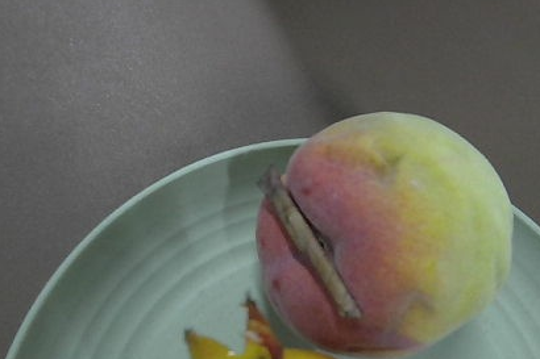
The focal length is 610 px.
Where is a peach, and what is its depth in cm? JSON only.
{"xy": [405, 207], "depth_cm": 17.1}
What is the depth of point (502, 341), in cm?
23.9
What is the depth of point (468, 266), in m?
0.17
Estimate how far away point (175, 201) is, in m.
0.23
